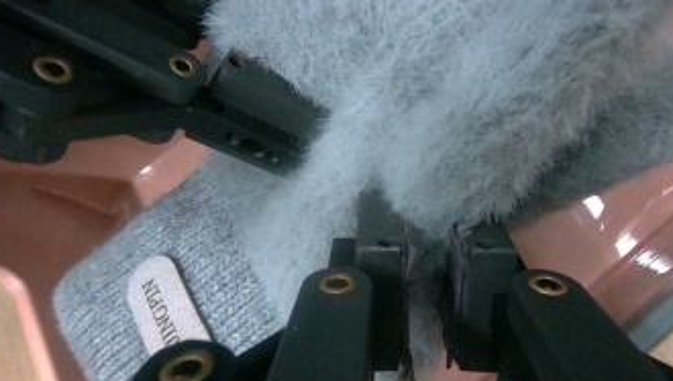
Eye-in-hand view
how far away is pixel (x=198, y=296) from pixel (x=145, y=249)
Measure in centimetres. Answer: My estimate is 2.8 cm.
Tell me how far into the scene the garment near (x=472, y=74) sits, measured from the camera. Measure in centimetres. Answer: It's 7.9 cm away.
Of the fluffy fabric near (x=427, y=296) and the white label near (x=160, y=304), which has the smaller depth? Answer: I'd say the fluffy fabric.
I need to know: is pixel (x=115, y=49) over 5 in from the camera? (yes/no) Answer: No
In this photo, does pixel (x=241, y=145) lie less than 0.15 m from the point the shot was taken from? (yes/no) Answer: Yes
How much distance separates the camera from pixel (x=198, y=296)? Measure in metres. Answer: I'd estimate 0.112 m.
